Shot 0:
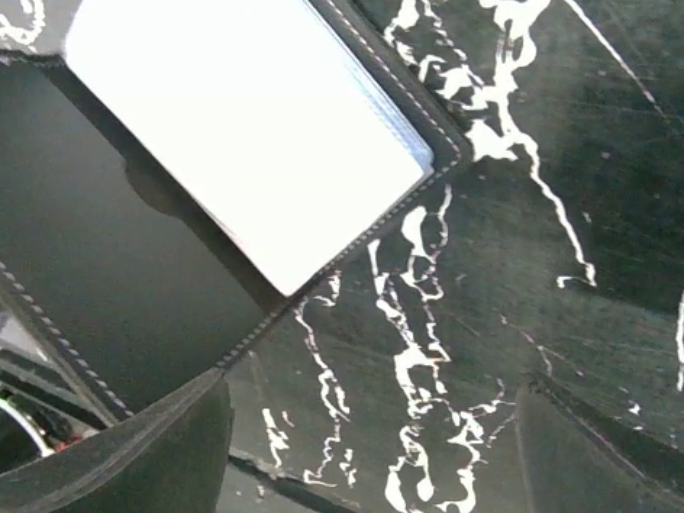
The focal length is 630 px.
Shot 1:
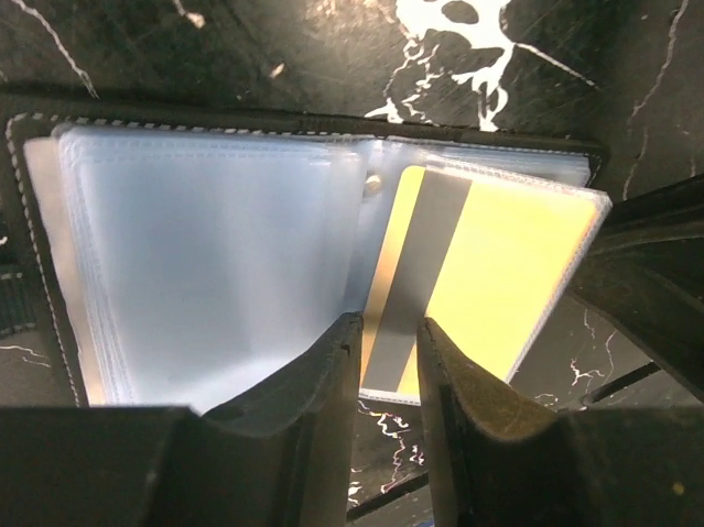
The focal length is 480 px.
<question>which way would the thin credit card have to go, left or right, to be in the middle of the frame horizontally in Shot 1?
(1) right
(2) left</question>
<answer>2</answer>
